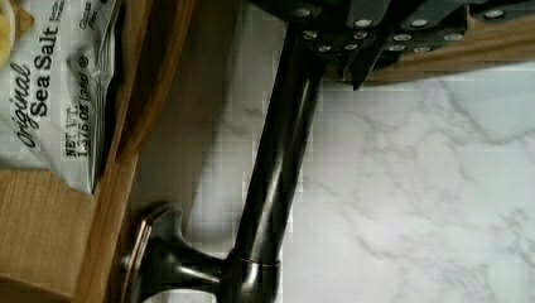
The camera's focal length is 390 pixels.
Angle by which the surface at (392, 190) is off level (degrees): 0
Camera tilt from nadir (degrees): 7
